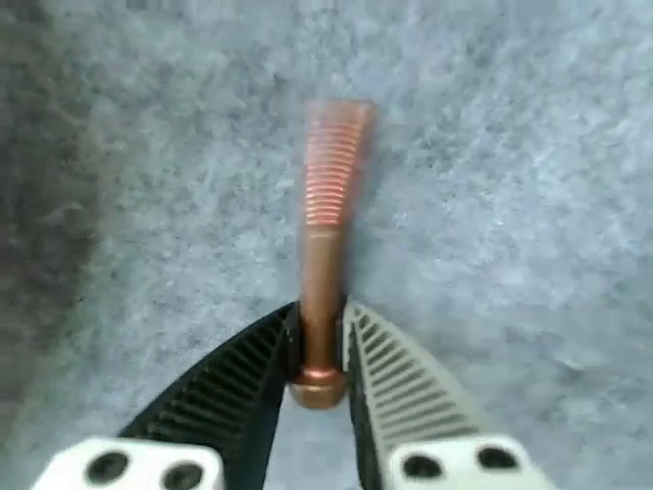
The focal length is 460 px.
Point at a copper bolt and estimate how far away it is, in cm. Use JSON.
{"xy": [339, 123], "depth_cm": 9.6}
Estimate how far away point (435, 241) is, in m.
0.106
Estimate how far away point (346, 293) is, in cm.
11.2
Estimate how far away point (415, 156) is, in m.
0.099
